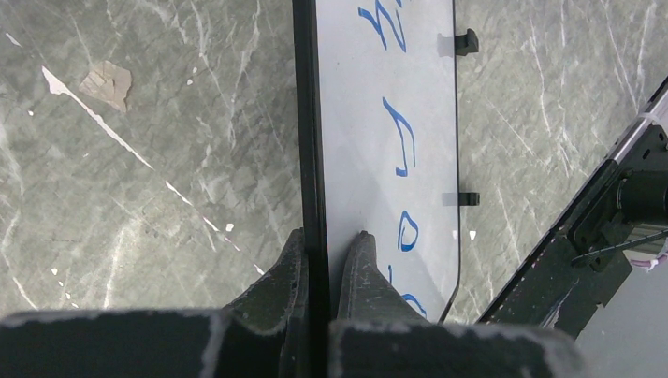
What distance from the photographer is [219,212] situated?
338 mm

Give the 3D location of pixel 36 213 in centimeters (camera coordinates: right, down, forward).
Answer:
(-21.5, 1.8, 29.9)

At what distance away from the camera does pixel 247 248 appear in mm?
345

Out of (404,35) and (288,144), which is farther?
(288,144)

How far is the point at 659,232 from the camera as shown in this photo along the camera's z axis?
0.45 metres

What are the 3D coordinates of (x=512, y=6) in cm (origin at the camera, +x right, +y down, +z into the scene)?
(19.1, -19.6, 42.3)

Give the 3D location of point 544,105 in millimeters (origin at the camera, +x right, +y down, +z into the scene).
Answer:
(237, -94, 441)

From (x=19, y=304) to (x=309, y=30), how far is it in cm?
31.3

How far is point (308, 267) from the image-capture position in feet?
0.36

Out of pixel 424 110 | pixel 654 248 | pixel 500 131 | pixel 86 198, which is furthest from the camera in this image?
pixel 654 248

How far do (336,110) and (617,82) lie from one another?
0.50m

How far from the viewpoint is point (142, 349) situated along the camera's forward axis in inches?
1.36

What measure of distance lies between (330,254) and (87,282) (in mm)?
271

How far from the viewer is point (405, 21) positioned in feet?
0.67

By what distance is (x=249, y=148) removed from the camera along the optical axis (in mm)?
344

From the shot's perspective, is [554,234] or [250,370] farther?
[554,234]

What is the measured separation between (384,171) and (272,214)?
200mm

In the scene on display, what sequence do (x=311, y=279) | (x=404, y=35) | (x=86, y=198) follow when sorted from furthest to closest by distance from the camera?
(x=86, y=198)
(x=404, y=35)
(x=311, y=279)

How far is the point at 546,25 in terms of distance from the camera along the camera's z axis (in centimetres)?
43.9

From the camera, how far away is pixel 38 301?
301mm

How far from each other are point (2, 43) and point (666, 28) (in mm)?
704

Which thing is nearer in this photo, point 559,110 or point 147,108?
point 147,108

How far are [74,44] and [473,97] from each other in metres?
0.35
